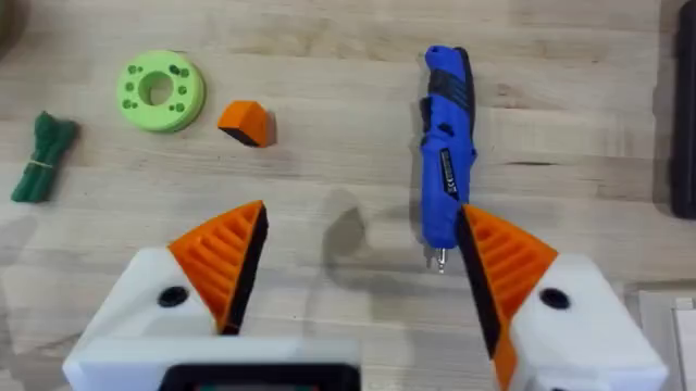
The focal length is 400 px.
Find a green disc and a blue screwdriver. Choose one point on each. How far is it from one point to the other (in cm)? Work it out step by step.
Green disc: at (160, 66), depth: about 42.2 cm
Blue screwdriver: at (448, 106), depth: about 38.8 cm
Offset across the image: about 30.2 cm
Depth offset = 42.2 - 38.8 = 3.4 cm
Total distance = sqrt(offset across the image^2 + depth offset^2) = sqrt(30.2^2 + 3.4^2) = 30.4 cm
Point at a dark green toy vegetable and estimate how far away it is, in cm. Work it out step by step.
Location: (54, 131)
Opposite edges: (31, 201), (58, 120)
Apparent size = sqrt((58 - 31)^2 + (201 - 120)^2) = 85 px
Real size: about 8.9 cm
Distance from the camera = focal length * real size / apparent size = 400 * 8.9 / 85 = 41.9 cm
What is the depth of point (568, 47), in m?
0.428
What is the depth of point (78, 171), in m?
0.437
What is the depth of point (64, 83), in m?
0.447
